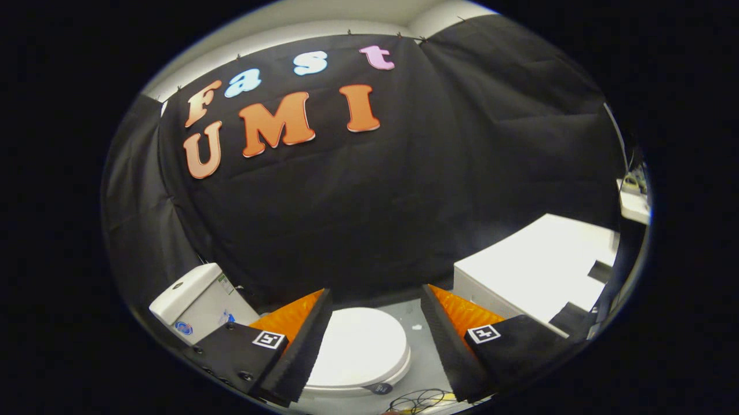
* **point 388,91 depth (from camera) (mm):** 980
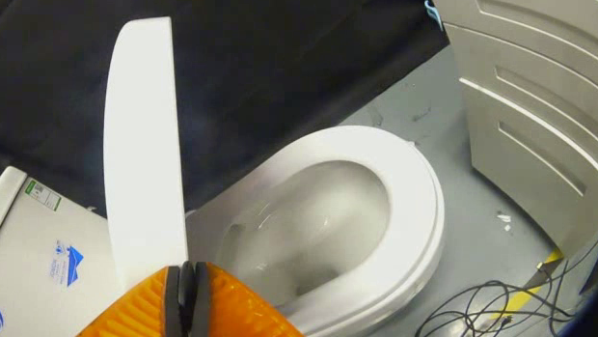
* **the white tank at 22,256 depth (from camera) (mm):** 293
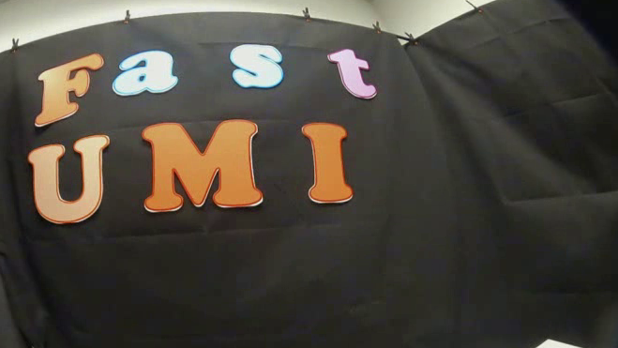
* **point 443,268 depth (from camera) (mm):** 1210
